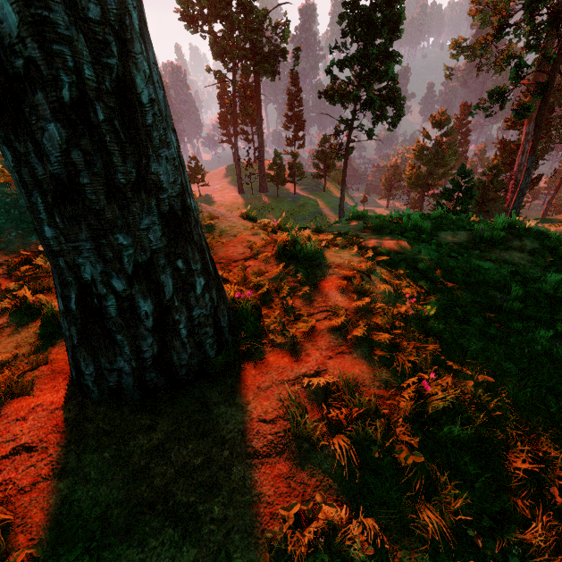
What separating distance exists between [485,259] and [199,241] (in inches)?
220

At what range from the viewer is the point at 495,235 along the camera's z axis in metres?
6.38

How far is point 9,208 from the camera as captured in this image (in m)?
5.30

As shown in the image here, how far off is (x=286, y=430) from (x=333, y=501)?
22.6 inches

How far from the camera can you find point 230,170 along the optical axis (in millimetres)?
59076

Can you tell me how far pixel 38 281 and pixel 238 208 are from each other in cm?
3555

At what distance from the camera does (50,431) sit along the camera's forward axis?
7.77ft

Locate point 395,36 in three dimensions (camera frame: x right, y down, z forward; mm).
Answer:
(9740, -20876, 24362)

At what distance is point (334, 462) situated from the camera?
2.20m

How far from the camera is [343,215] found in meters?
32.4

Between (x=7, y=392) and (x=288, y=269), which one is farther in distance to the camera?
(x=288, y=269)

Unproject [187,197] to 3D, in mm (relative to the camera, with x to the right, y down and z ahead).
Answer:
(-736, -659, 2244)

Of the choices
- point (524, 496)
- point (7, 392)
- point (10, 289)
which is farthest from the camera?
point (10, 289)

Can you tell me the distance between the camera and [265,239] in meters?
5.08

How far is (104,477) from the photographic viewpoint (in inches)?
82.3

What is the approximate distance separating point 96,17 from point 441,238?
24.0 ft

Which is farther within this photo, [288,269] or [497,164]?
[497,164]

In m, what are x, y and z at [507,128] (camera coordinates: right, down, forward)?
(33.15, -22.34, 41.67)

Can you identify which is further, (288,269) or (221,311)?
(288,269)

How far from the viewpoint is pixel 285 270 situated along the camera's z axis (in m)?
4.27

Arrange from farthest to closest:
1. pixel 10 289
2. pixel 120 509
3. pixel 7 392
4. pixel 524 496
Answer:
pixel 10 289, pixel 7 392, pixel 524 496, pixel 120 509

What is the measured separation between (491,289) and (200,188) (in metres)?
57.6

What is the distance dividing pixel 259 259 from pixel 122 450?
3.02 metres
